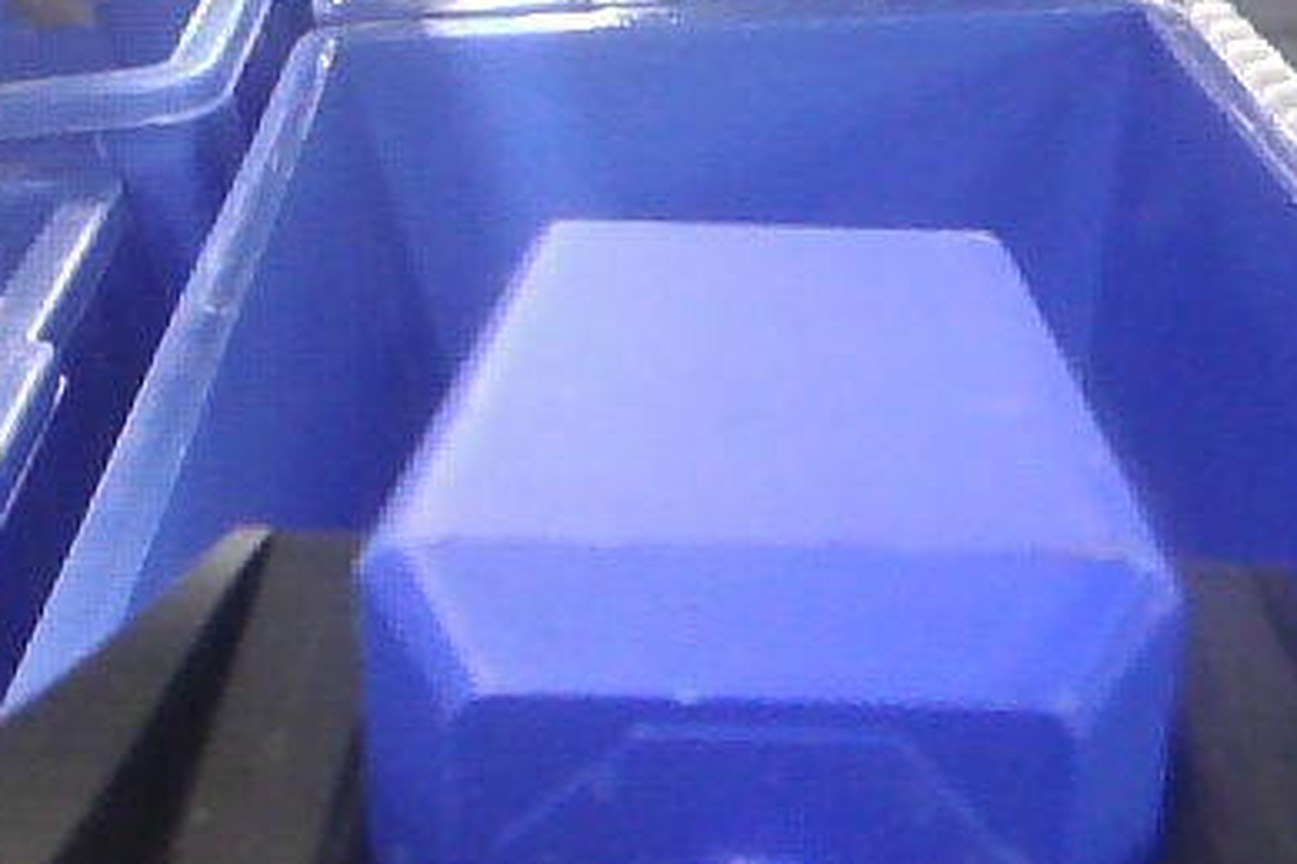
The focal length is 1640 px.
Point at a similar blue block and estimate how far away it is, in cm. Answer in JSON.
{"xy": [768, 588], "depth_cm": 8.2}
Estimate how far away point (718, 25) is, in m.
0.639
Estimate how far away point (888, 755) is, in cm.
7.6
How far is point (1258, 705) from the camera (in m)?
0.097
